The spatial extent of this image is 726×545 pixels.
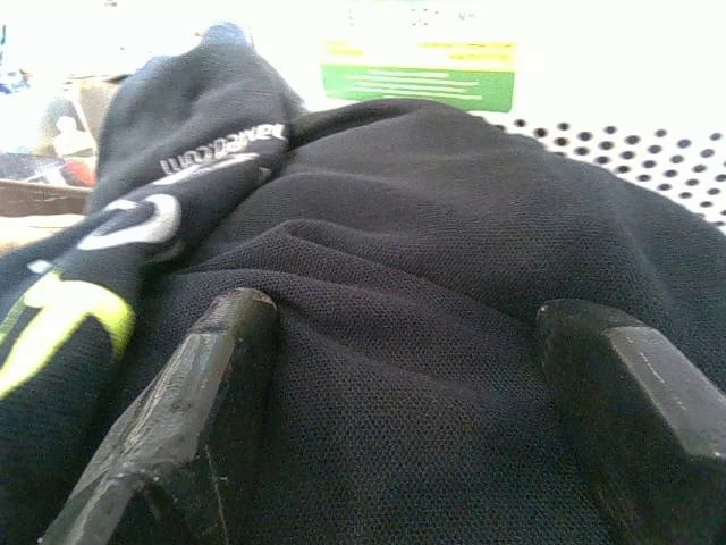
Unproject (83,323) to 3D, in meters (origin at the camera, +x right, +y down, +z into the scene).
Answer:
(-0.051, 0.009, 0.083)

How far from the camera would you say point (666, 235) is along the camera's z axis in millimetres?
112

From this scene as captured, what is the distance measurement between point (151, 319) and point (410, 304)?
0.056 m

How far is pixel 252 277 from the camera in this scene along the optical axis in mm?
106

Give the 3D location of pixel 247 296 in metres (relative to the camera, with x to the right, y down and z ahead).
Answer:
(-0.024, 0.005, 0.095)

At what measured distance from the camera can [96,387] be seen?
0.082 metres

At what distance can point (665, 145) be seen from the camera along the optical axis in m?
0.142

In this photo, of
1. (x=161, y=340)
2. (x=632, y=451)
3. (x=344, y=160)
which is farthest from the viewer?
(x=344, y=160)

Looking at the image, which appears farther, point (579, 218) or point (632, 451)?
point (579, 218)

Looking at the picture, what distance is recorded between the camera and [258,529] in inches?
2.95

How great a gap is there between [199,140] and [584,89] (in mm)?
135

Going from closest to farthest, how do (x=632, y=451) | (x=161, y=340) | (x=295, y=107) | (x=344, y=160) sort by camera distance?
(x=632, y=451) < (x=161, y=340) < (x=344, y=160) < (x=295, y=107)

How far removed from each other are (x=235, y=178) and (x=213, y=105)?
0.054 meters

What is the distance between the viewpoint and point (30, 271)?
109mm

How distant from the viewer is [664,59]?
0.128 metres

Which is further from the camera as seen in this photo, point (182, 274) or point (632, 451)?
point (182, 274)

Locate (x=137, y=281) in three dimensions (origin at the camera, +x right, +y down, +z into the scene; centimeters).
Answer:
(-4.9, 0.2, 9.9)

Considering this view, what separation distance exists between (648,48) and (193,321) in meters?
0.141

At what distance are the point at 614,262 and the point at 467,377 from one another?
4.1 centimetres

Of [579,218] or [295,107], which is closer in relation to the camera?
[579,218]

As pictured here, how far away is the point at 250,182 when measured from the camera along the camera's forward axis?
143mm

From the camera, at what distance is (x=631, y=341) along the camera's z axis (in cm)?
7.1

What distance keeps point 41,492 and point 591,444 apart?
8.7 cm
